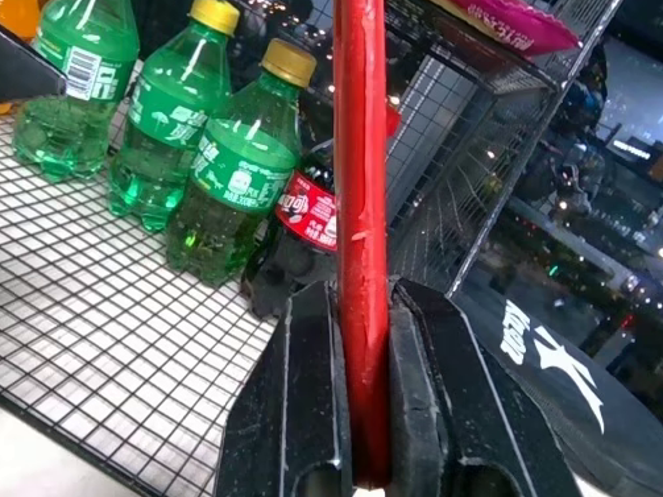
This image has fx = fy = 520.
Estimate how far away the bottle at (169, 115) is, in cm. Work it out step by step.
True span ≈ 15.4 cm
Edge pixels: (124, 214), (223, 0)
Span in pixels = √((223 − 124)² + (214 − 0)²) = 236 px
Distance from the camera = focal length × true span / span in pixels = 520 × 15.4 / 236 = 33.9 cm
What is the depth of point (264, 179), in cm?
31.3
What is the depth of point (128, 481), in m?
0.198
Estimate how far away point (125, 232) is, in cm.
35.2
